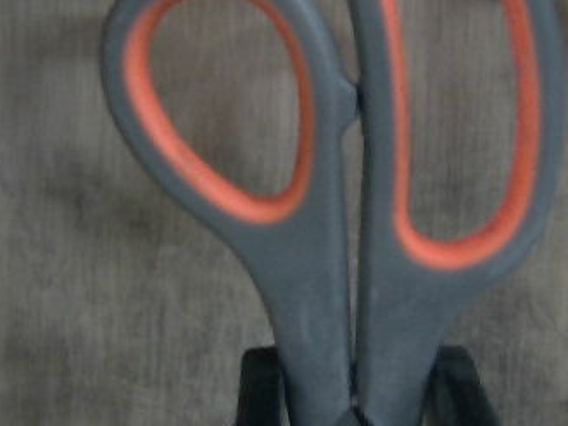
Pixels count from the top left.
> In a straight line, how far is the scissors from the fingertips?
1.9 cm, roughly.
